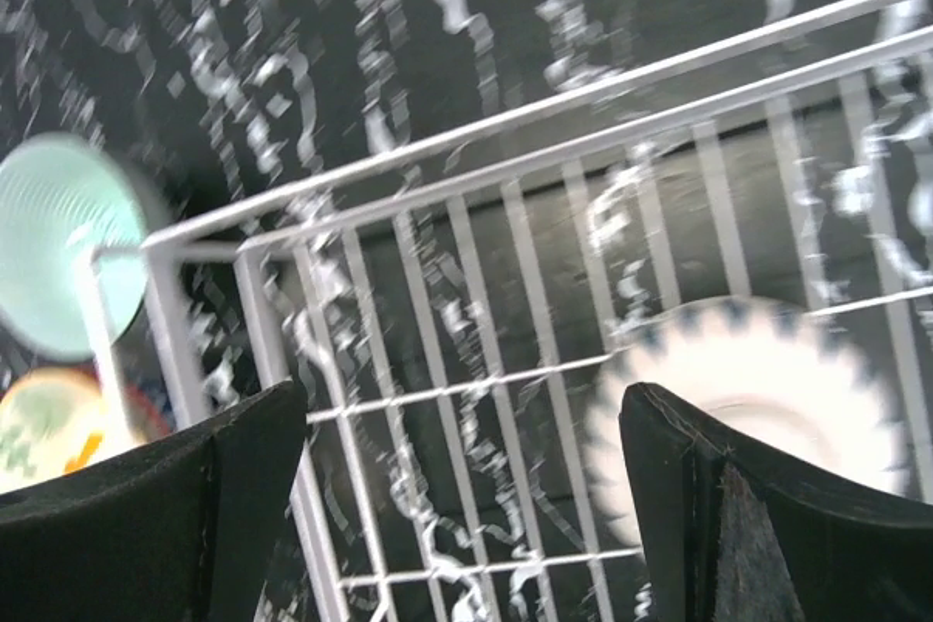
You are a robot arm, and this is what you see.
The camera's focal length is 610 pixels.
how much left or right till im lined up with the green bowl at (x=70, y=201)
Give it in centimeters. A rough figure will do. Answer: Should be 22 centimeters left.
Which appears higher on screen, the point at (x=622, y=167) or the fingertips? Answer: The point at (x=622, y=167) is higher in the image.
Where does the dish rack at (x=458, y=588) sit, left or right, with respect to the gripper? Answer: Confirmed: left.
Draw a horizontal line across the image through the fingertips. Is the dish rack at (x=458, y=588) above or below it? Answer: In the image, the dish rack at (x=458, y=588) is below the fingertips.
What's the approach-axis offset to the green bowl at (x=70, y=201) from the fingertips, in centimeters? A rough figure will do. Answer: 18 centimeters from the fingertips.
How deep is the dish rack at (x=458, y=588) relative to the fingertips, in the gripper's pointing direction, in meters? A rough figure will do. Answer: Still 0.02 meters.
